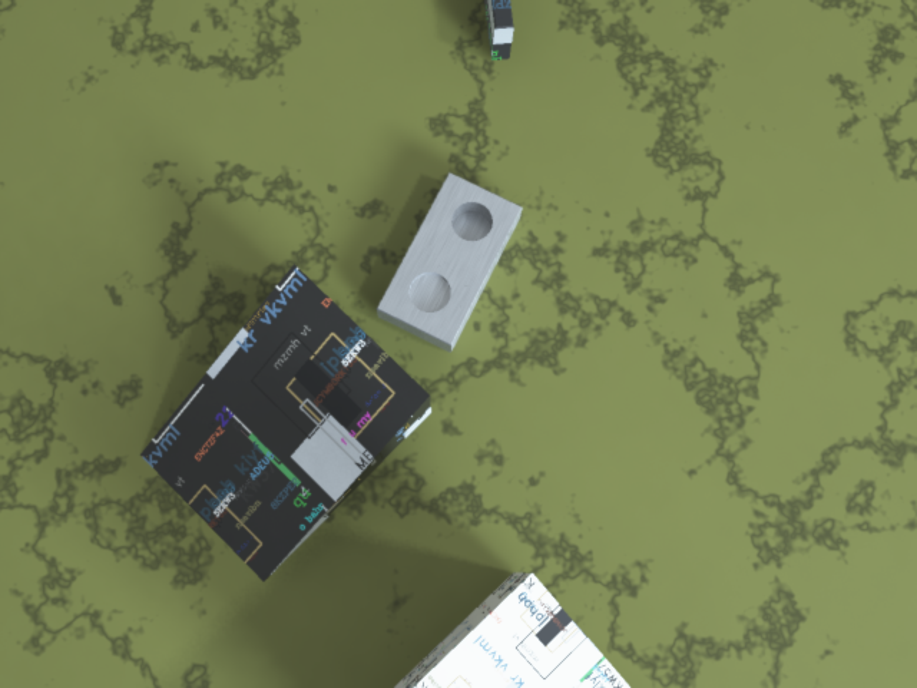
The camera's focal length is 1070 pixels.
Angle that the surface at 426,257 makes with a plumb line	90 degrees
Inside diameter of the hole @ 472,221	1.9cm
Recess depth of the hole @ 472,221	1.4cm
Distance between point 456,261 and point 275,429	11.0cm
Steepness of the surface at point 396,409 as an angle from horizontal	25 degrees
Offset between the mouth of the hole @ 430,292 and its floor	0.4cm
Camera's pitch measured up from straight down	12 degrees
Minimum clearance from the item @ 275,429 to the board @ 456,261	1.5cm
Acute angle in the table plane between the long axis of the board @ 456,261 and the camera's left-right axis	63 degrees
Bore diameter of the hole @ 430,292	1.9cm
